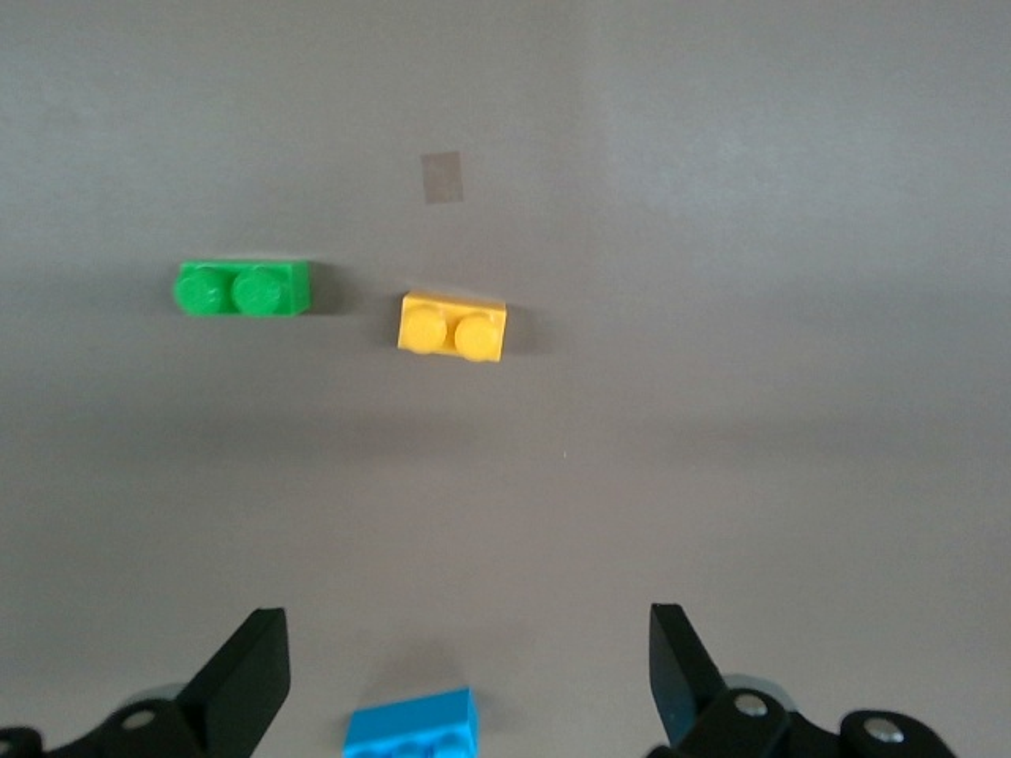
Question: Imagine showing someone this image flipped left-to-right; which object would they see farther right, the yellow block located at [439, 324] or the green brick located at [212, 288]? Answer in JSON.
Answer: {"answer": "the green brick"}

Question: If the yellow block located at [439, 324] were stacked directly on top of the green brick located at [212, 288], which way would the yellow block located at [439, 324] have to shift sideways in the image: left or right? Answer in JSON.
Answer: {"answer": "left"}

